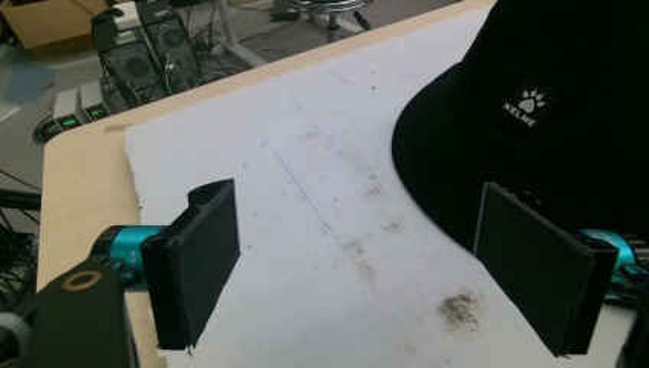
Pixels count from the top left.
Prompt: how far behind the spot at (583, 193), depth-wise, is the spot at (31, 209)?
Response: 64.9 cm

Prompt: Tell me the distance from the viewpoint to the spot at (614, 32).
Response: 18.5 cm

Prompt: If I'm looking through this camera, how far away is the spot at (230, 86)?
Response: 44.7 cm

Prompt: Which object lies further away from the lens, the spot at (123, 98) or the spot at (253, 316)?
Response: The spot at (123, 98)

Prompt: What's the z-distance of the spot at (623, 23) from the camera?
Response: 18.2 cm

